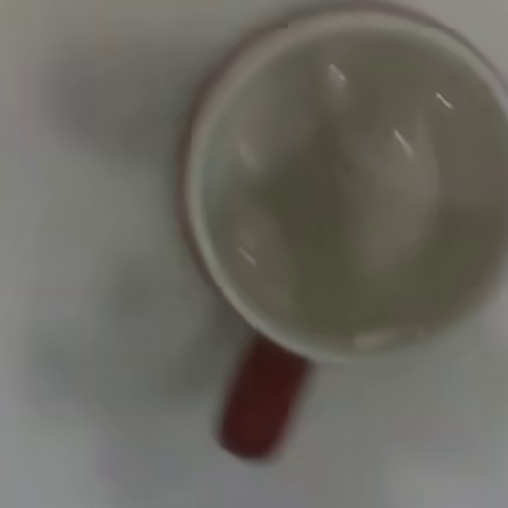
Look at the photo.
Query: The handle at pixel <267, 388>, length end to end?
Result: 3.5 cm
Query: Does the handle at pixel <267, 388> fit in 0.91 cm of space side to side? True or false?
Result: false
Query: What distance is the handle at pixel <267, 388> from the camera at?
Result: 36.9 cm
